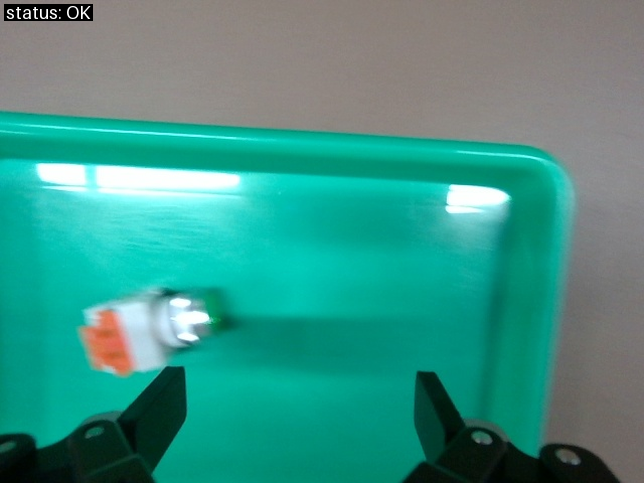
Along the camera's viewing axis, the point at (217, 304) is 23 cm out.
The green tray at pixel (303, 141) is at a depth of 20 cm.
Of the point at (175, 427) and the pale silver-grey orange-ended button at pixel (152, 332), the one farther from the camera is the pale silver-grey orange-ended button at pixel (152, 332).
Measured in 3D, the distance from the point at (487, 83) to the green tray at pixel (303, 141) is 12 cm.
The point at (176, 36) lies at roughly 21 cm from the camera.
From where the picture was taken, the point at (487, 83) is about 22 cm away.
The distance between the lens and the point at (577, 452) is 10 cm.
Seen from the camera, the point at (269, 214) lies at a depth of 22 cm.
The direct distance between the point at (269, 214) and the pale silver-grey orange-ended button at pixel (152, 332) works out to 9 cm.
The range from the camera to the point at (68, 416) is 23 cm.
